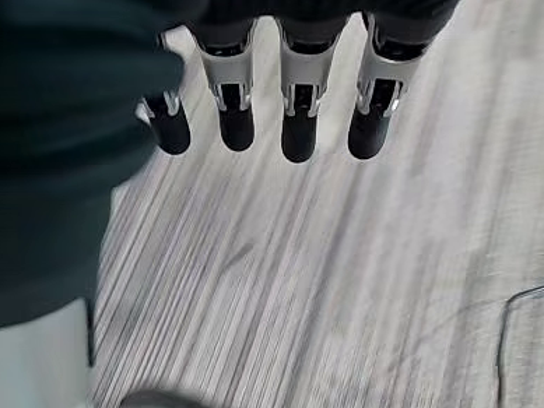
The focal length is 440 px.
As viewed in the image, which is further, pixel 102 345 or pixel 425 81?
pixel 425 81

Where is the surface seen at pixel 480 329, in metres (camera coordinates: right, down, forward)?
(0.272, 0.164, 0.567)

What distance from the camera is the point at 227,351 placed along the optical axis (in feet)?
1.825

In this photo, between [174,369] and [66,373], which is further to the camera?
[174,369]

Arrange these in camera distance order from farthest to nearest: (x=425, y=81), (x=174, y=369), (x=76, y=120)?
(x=425, y=81), (x=174, y=369), (x=76, y=120)

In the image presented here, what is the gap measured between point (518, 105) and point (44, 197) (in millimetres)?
745

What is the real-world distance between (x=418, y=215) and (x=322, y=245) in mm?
143

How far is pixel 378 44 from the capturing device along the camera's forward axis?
0.424ft

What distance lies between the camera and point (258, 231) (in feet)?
2.025

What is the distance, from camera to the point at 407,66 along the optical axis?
0.444ft

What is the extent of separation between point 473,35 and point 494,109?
12.7 cm

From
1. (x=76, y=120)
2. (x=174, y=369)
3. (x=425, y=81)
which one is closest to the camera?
(x=76, y=120)

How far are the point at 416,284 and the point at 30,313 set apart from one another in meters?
0.587

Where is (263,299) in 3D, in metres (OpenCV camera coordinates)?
(-0.011, 0.129, 0.582)

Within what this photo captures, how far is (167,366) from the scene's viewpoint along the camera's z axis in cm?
54.9

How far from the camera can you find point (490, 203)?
2.062ft

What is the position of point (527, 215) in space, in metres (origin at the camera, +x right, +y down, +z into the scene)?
(0.353, 0.018, 0.620)

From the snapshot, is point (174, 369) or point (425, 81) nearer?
point (174, 369)

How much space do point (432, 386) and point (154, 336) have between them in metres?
0.364

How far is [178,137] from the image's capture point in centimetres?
17.8

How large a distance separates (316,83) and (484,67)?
2.057 ft

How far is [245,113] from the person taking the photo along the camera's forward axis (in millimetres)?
173

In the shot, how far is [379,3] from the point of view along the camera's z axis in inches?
3.16
